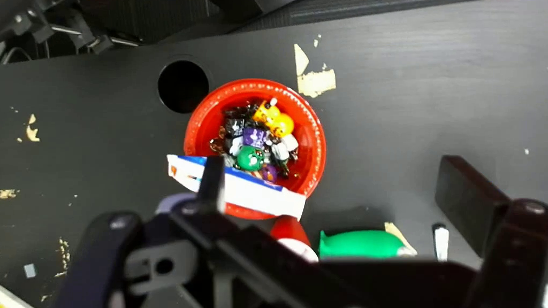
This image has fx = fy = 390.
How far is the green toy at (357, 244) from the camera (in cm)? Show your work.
True span ~ 10.3 cm
Opposite edges: (319, 245), (402, 243)
Span in pixels = sqrt((402 - 319)**2 + (245 - 243)**2) = 83 px
Distance from the camera = focal length * true span / span in pixels = 390 * 10.3 / 83 = 48.4 cm
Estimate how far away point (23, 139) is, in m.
0.58
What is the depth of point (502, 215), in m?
0.12
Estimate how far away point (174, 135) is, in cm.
55.2
